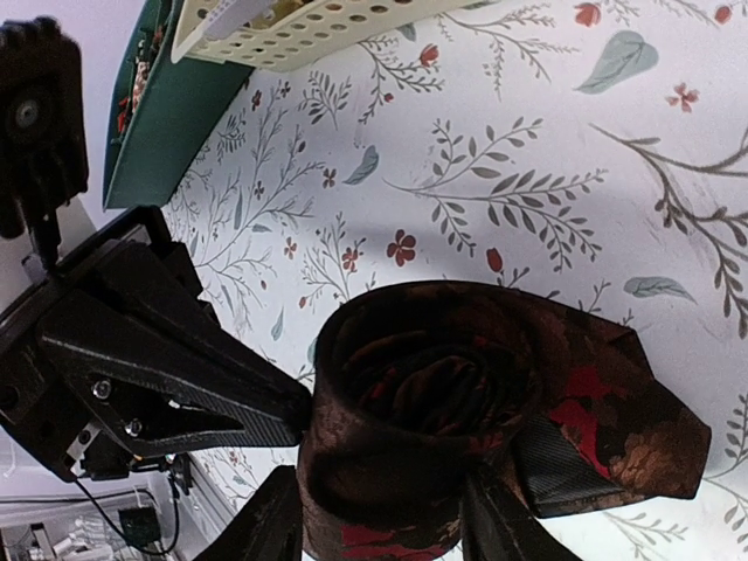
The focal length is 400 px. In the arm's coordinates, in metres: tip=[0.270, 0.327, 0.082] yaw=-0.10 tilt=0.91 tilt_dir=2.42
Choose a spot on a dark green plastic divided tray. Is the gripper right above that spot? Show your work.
Dark green plastic divided tray: pixel (188, 94)
Where the gripper would land: (381, 482)
Offset right in the image ≈ -0.242 m
Offset up in the image ≈ 0.218 m
Image right, in the arm's axes = (cos(yaw), sin(yaw)) = (cos(-0.10), sin(-0.10)) = (0.995, -0.100)
Image up, in the arm's axes = (-sin(yaw), cos(yaw)) = (0.100, 0.995)
Move = offset right × image right + offset up × image up = -0.242 × (0.995, -0.100) + 0.218 × (0.100, 0.995) = (-0.219, 0.241) m
Target = tip + move = (0.270, 0.327) + (-0.219, 0.241) = (0.051, 0.568) m
Distance to move = √((-0.219)² + 0.241²) = 0.326 m
Lined up (within 0.02 m)? 0.326 ≥ 0.02, so no
